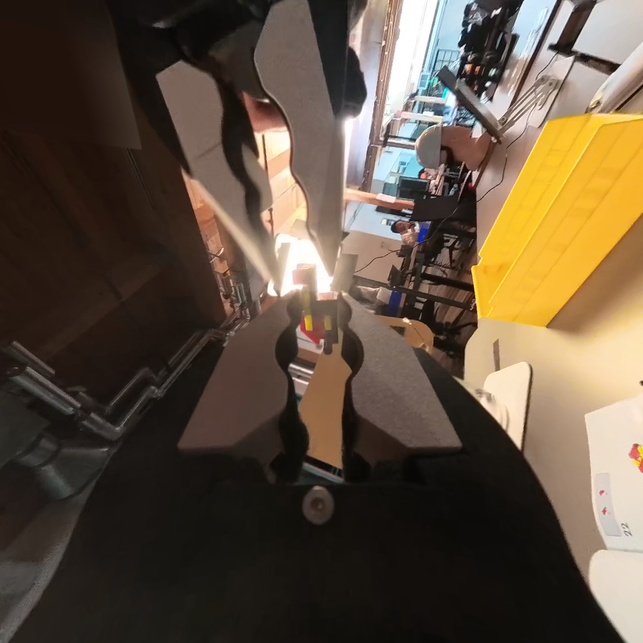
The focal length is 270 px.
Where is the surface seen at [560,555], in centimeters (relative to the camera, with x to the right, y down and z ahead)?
(4.2, 4.1, 4.7)

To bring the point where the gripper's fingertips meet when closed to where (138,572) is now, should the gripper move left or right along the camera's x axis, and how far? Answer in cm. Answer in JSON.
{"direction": "left", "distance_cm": 2.9}

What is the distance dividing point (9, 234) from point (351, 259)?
2.343 meters

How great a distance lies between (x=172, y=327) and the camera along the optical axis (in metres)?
3.056

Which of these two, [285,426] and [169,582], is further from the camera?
[285,426]

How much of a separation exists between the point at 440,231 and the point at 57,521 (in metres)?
5.327

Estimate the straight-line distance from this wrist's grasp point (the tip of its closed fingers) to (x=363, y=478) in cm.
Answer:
43.5

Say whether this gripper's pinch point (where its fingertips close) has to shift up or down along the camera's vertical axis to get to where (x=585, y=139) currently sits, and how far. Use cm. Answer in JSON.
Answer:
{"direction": "up", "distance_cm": 28.2}

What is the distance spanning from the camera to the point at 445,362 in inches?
138.34

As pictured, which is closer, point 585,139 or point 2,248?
point 585,139

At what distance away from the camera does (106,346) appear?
239.2 centimetres

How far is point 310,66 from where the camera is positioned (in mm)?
101

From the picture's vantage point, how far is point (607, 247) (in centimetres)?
36.4

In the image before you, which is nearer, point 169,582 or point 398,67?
point 169,582

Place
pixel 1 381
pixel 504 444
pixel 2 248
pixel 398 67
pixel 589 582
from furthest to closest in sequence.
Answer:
1. pixel 398 67
2. pixel 2 248
3. pixel 1 381
4. pixel 589 582
5. pixel 504 444

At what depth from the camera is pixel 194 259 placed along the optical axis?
9.217 ft

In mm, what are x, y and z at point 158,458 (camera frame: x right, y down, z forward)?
(-37, 31, 61)

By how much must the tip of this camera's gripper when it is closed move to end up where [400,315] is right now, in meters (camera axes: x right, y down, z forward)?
(0.714, -0.041, 2.300)

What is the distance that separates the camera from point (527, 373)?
45.9 cm

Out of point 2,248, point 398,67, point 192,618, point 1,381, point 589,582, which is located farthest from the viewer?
point 398,67

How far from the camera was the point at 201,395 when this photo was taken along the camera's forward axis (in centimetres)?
7.6

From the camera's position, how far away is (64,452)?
1.983m

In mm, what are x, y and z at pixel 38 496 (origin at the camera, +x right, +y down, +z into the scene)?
(-2251, 1389, 2142)

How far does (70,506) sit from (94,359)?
1223 mm

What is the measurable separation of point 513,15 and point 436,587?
421.2 cm

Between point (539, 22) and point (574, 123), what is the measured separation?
1.429 meters

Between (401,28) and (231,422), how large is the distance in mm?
6941
